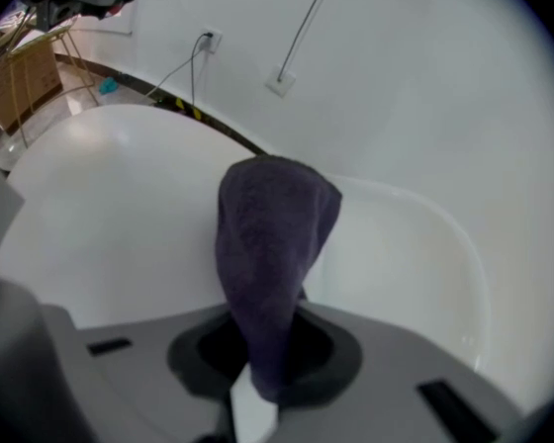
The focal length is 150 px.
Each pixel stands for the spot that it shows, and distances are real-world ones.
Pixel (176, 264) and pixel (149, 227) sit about 1.5in from each other.
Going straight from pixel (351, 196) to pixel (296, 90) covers 20.5in.
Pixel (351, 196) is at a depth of 8.1in.
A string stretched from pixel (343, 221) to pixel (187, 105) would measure 33.5in.
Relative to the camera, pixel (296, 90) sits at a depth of 18.2in.
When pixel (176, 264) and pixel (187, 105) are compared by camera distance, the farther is pixel (187, 105).
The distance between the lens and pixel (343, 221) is 8.2in.
